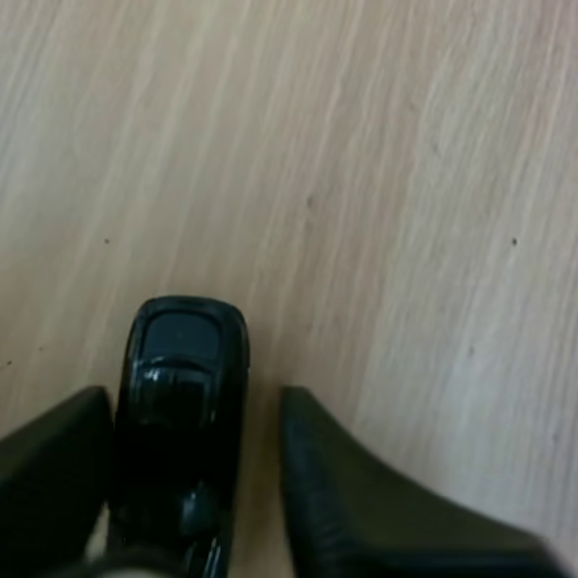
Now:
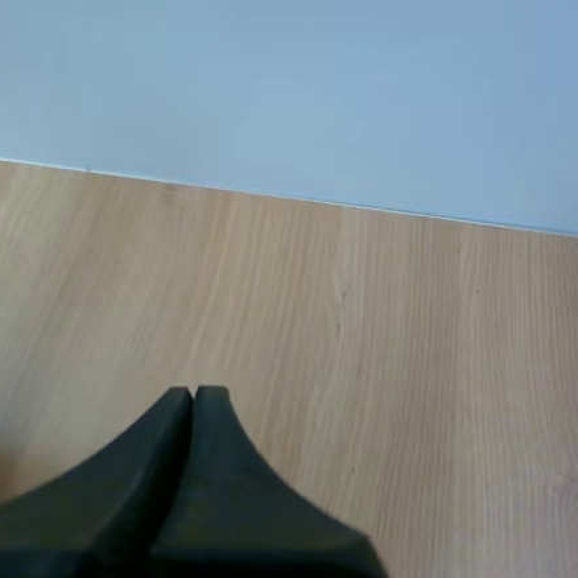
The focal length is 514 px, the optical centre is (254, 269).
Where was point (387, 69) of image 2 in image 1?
out of view
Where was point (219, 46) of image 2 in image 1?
out of view
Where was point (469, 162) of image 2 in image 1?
out of view
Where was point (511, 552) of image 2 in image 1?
out of view
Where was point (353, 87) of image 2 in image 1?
out of view
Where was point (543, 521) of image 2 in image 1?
out of view
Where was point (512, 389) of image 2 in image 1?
out of view
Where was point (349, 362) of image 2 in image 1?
[518, 11]
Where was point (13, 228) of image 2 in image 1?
out of view
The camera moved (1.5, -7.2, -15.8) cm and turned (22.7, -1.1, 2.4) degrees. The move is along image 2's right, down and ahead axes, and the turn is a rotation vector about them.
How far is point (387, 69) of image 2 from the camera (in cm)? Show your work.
In image 1: out of view, so can't triangulate
Depth by eye ≈ 26.8 cm
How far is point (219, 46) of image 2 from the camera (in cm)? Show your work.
In image 1: out of view, so can't triangulate
Depth by eye ≈ 27.8 cm
